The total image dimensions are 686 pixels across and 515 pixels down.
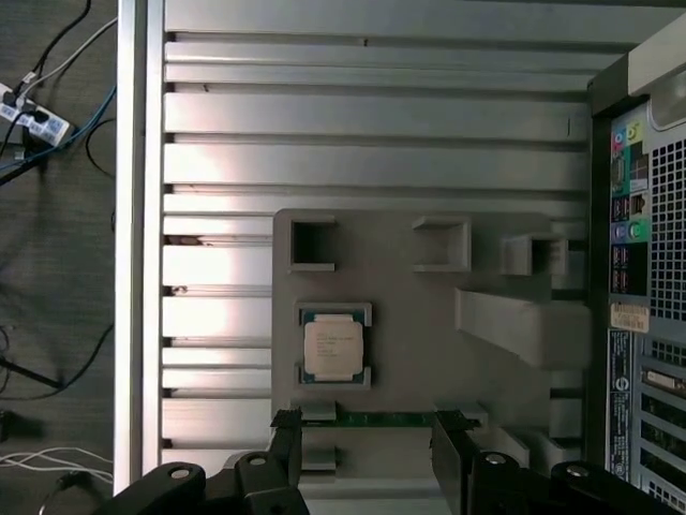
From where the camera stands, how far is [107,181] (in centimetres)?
113.9

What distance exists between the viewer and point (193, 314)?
329mm

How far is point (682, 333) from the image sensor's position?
253 millimetres

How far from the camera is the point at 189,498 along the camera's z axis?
92mm

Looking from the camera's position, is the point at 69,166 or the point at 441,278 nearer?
the point at 441,278

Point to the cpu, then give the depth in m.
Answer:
(333, 344), 0.311 m

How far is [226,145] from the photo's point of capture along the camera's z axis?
33.0cm

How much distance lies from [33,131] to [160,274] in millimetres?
1080

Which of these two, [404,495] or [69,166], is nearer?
[404,495]

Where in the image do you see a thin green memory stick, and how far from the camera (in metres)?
(374, 417), 0.319 metres

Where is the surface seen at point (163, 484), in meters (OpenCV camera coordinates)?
(-0.039, 0.049, 0.092)

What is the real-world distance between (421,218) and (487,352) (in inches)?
4.76

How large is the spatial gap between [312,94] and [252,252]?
132mm

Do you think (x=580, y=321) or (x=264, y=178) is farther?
(x=264, y=178)

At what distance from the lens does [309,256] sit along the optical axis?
325 mm

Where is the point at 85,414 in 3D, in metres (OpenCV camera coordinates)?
(-0.702, 0.413, 1.142)

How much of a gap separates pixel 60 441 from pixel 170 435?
109.2 cm

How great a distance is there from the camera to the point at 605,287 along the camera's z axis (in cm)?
32.1

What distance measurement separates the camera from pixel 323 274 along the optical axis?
32.5 cm
